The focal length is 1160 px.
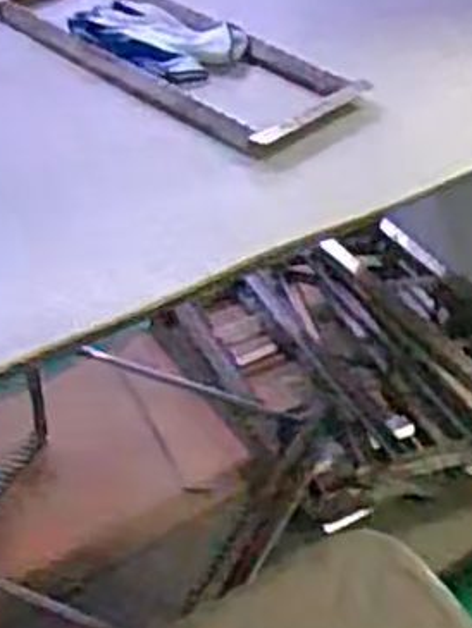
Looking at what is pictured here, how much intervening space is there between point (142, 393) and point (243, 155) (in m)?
0.753

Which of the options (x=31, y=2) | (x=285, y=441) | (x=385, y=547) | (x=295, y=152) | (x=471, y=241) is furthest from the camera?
(x=471, y=241)

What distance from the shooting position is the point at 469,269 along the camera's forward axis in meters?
2.001

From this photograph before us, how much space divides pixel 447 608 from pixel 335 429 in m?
0.457

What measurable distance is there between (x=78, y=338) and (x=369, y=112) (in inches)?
18.04

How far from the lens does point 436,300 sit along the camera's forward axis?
208.6 centimetres

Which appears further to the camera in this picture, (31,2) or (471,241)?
(471,241)

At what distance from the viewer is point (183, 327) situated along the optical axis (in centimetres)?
211.1

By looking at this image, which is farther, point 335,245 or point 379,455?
point 335,245

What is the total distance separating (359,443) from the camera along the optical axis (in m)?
1.758

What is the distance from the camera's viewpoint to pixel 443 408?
189.7 cm

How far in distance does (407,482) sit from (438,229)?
16.28 inches

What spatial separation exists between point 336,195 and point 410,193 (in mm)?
80

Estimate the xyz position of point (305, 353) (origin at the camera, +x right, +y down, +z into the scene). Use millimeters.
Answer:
(122, 68, 2048)

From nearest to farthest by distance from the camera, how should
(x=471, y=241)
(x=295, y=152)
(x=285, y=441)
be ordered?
(x=295, y=152) → (x=285, y=441) → (x=471, y=241)

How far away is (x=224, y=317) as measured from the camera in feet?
6.903

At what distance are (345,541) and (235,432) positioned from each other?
1.660 feet

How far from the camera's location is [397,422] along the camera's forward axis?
1854 millimetres

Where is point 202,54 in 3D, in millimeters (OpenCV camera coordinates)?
(-43, -328, 1441)

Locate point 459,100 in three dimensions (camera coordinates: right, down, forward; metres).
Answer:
(0.265, -0.253, 1.351)

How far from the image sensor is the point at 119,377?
1948mm

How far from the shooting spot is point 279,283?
2091 millimetres

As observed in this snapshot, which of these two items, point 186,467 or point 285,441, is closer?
point 285,441
